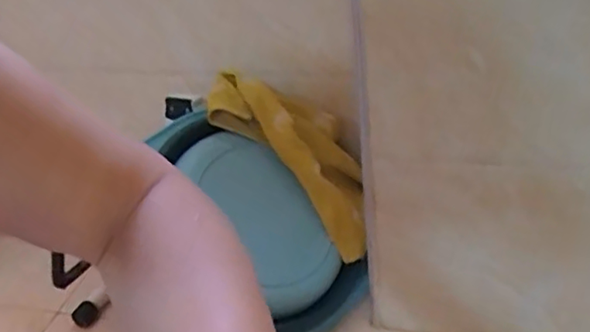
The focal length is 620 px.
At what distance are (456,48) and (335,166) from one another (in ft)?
1.099

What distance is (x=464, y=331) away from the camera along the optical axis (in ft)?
2.798

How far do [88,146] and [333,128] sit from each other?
0.699 m

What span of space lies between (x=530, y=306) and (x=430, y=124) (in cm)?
28.8

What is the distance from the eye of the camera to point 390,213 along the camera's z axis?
786 millimetres

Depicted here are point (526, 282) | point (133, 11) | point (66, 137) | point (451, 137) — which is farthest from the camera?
point (133, 11)

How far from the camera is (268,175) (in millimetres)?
903

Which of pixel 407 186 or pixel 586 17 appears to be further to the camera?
pixel 407 186

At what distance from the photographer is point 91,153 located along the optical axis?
285 millimetres

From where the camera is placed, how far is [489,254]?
768 mm

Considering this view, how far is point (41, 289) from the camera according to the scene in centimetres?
101.0

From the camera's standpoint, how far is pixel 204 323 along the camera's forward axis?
267mm

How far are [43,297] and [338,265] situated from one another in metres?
0.483

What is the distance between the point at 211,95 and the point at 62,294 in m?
0.414

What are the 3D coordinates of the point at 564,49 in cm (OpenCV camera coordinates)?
(28.2, -12.1, 64.6)

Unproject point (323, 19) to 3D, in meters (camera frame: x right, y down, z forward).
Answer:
(0.040, -0.209, 0.882)

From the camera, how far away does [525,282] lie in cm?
78.4

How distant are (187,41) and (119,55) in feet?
0.397

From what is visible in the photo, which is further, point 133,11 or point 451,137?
point 133,11

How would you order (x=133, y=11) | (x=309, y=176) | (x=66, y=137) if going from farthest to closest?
(x=133, y=11) → (x=309, y=176) → (x=66, y=137)

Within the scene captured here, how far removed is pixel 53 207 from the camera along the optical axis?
27.8 cm

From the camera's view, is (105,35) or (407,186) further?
(105,35)

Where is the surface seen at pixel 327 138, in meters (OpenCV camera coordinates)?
(0.051, -0.042, 0.952)
